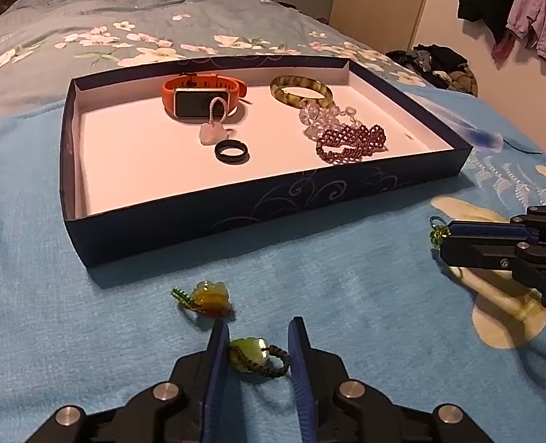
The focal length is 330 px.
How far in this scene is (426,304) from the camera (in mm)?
159

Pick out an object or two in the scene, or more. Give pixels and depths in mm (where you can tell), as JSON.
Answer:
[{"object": "purple bead bracelet", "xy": [352, 144]}, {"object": "black ring", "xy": [233, 152]}, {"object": "pink pendant", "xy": [214, 131], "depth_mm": 224}, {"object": "orange watch", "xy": [201, 99], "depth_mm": 237}, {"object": "green-brown bangle", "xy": [302, 91]}, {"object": "green jade pendant", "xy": [249, 354], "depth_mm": 117}]

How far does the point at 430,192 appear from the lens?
232 millimetres

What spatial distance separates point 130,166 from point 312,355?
0.545 ft

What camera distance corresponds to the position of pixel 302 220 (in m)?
0.186

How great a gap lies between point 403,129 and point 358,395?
0.944ft

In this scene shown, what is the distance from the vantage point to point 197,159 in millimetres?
211

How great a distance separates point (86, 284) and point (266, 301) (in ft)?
0.280

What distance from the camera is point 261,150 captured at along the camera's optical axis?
0.753 feet

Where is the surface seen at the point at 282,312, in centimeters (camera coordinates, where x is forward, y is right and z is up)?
(14.3, 0.4, -4.1)

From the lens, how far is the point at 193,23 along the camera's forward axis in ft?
2.900

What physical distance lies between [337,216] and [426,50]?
5.800 ft

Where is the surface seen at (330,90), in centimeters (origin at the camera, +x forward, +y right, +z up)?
(31.1, 5.9, 13.4)

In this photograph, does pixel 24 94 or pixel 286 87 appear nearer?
pixel 286 87

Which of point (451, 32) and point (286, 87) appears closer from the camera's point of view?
point (286, 87)

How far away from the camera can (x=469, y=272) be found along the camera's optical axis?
0.181 metres

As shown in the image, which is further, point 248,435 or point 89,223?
point 89,223

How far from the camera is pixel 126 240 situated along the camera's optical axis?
142mm
